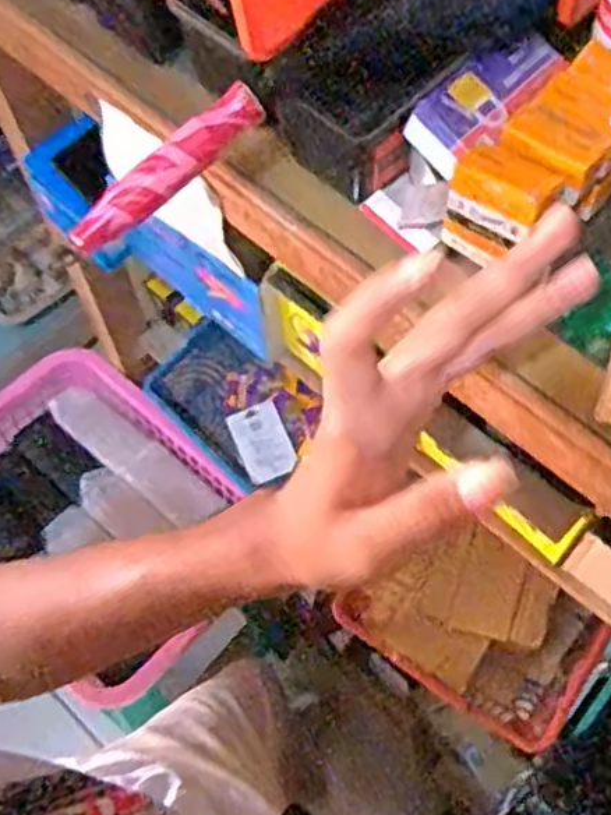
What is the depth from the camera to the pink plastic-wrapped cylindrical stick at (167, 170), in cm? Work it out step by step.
Opposite edges: (77, 251), (255, 97)
Physical size parallel to the image plane ≈ 12.4 cm
Size in pixels = √((255 − 77)² + (251 − 97)²) = 235 px
Focal length ≈ 890 px
Depth = focal length × physical size ÷ size in pixels = 890 × 12.4 ÷ 235 = 47.0 cm
